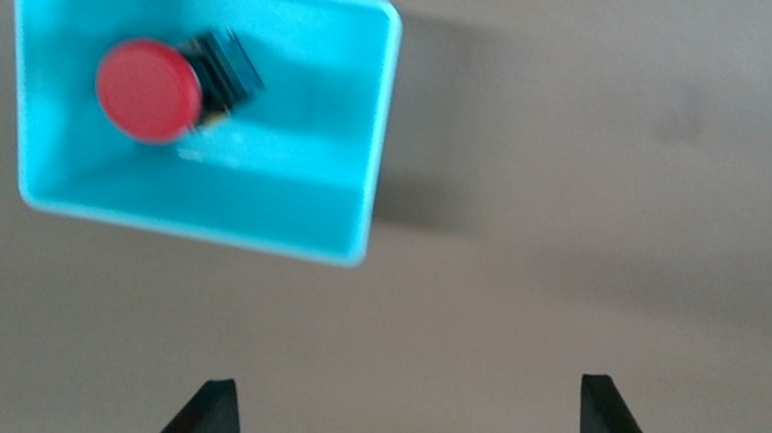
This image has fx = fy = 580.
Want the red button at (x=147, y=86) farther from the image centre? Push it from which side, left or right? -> Right
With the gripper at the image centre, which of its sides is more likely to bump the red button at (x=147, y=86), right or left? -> Left
